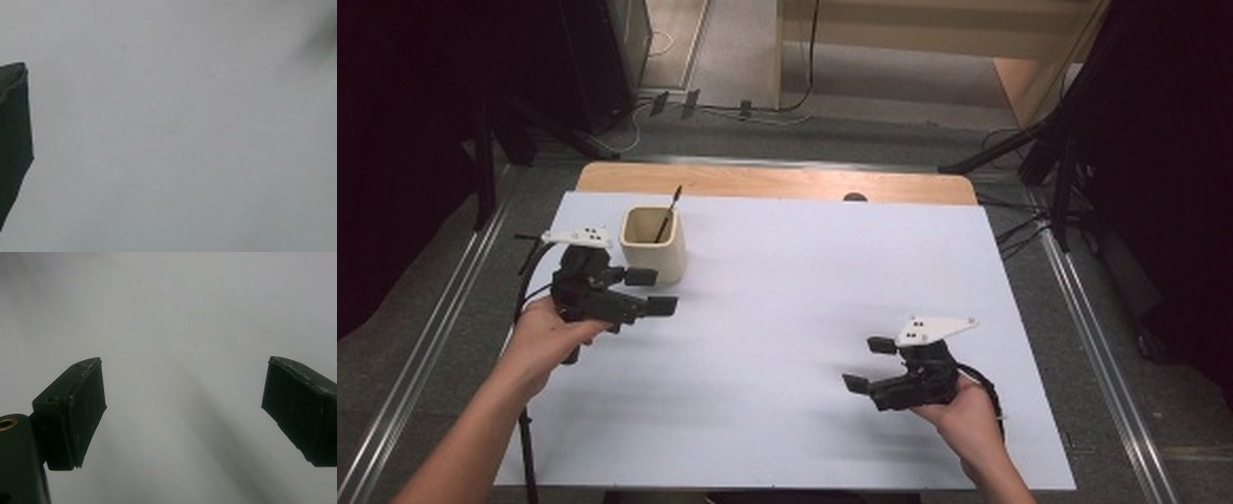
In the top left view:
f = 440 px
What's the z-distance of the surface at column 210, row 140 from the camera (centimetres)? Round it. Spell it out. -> twenty-seven centimetres
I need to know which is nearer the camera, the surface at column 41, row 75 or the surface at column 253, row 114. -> the surface at column 41, row 75
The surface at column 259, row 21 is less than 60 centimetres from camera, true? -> yes
